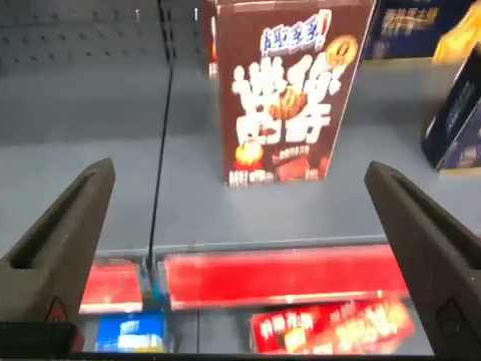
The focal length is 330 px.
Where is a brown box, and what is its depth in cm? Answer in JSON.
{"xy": [291, 40], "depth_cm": 19.8}
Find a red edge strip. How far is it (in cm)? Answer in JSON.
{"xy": [337, 274], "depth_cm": 24.4}
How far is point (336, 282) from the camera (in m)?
0.247
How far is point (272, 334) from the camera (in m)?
0.483
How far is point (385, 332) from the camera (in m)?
0.477
